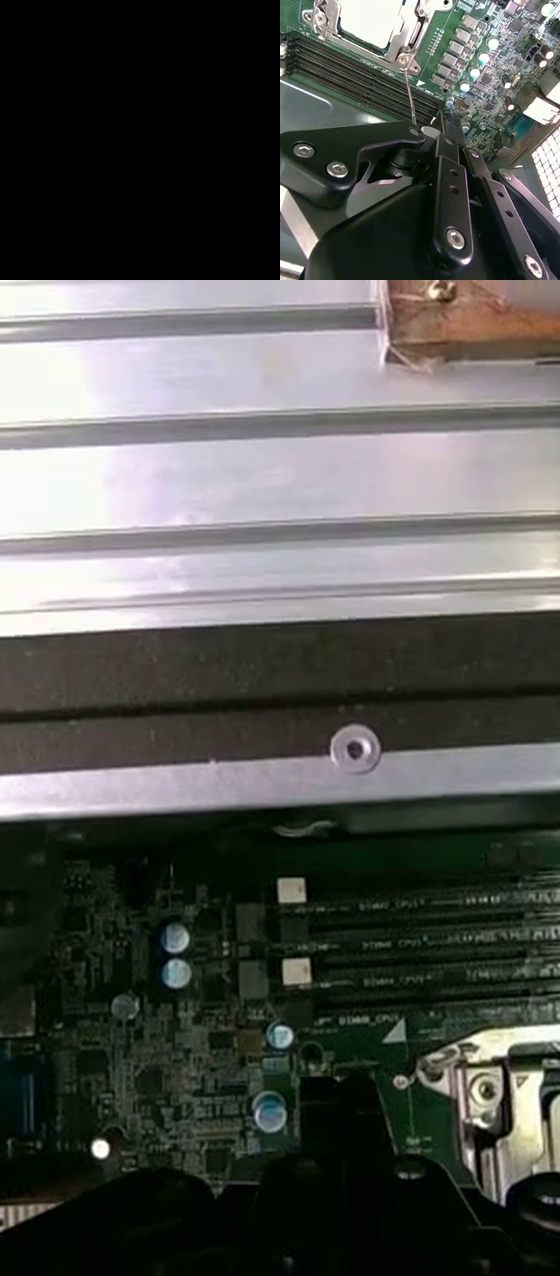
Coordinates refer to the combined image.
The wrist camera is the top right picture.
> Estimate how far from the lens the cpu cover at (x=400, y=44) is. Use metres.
Looks like 0.181 m.
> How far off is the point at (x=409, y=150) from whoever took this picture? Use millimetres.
Looks like 110 mm.
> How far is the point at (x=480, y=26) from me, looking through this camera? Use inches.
Its depth is about 6.7 in.
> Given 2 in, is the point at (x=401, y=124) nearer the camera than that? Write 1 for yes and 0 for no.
0
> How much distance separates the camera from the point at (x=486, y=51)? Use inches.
The camera is 7.1 in from the point at (x=486, y=51).
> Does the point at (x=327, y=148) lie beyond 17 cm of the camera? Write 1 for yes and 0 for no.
0
